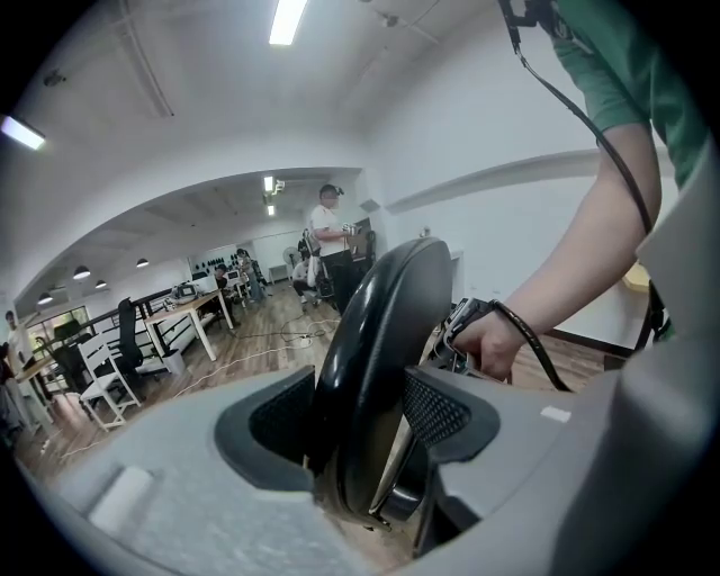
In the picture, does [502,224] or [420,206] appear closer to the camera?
[502,224]

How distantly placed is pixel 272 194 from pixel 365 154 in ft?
10.383

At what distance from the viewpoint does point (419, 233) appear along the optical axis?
7.416 ft

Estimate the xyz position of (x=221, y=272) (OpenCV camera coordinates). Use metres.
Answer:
(-2.831, -0.236, 2.910)

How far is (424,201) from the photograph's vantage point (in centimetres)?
200.9

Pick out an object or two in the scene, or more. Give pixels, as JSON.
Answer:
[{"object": "thin metal tube", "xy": [394, 474]}]

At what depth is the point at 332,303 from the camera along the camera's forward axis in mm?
3261

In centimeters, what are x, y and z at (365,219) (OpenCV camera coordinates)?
(11.1, -121.8, 307.8)

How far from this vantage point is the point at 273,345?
77.40 inches

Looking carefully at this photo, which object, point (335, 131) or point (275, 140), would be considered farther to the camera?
point (335, 131)

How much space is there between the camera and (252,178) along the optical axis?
193.0cm

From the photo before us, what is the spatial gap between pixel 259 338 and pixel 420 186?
9.915 feet

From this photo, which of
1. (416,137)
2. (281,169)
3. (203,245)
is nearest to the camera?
(416,137)

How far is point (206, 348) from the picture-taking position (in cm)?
164.8

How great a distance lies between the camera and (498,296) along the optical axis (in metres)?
1.487

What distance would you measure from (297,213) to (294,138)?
363.3cm

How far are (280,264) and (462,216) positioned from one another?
17.362ft

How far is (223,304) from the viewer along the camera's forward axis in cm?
261.7
